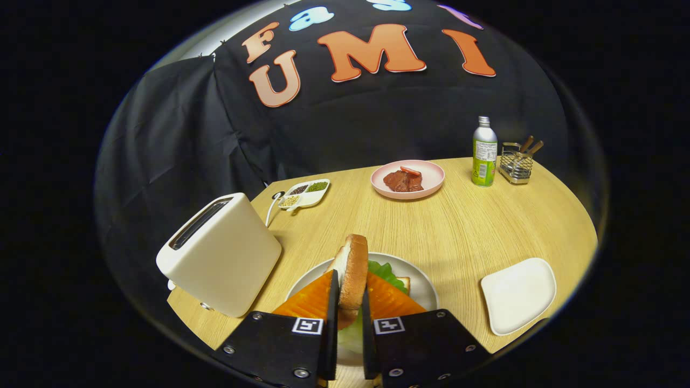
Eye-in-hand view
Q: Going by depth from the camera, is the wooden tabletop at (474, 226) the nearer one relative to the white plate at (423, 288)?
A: No
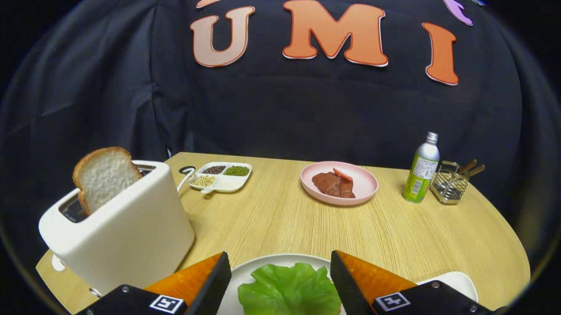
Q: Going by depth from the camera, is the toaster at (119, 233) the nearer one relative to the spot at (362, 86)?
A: Yes
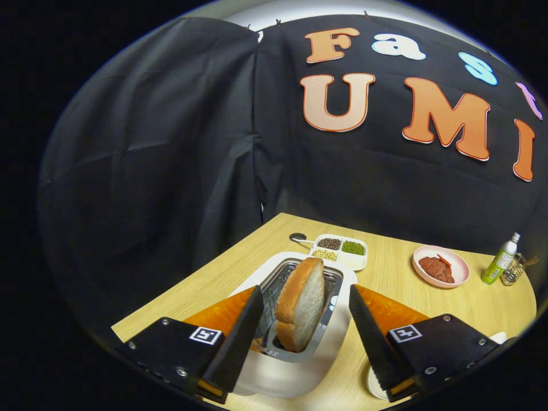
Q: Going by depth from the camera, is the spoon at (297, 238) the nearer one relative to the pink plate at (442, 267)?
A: No
